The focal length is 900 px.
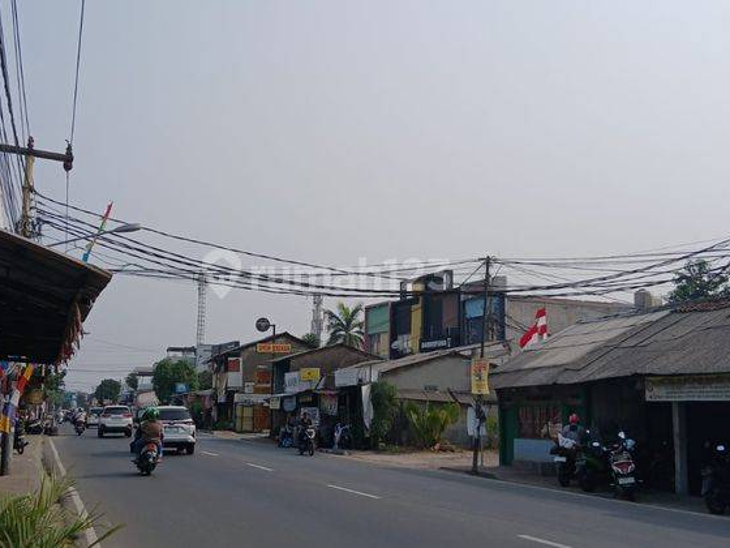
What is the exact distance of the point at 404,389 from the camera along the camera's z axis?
136 ft

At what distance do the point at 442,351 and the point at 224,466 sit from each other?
20361 mm

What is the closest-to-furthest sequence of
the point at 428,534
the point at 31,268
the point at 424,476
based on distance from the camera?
the point at 31,268 < the point at 428,534 < the point at 424,476

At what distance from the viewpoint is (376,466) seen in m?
28.6

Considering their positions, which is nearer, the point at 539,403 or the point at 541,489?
the point at 541,489

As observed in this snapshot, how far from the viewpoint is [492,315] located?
52.9m

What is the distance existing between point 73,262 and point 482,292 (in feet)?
83.9

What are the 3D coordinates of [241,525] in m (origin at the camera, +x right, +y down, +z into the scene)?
(-1.83, 3.72, 13.28)

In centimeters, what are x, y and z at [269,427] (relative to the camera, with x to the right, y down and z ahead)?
(-694, 1109, 6501)

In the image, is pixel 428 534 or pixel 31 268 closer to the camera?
pixel 31 268

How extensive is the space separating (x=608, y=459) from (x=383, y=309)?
4652cm

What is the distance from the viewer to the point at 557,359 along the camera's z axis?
27.4 meters

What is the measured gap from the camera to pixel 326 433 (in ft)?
145

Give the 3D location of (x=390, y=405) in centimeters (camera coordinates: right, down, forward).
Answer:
(111, 575, 3965)

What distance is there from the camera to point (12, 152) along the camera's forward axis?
20.0 m

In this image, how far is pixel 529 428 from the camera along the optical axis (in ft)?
92.9

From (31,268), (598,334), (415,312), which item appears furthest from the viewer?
(415,312)

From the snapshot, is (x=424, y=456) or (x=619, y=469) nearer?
(x=619, y=469)

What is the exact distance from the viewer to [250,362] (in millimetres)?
73787

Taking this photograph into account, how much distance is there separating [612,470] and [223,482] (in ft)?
28.5

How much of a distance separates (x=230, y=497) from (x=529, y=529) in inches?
248

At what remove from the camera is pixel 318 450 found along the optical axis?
3982cm

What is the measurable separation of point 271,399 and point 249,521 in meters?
43.0
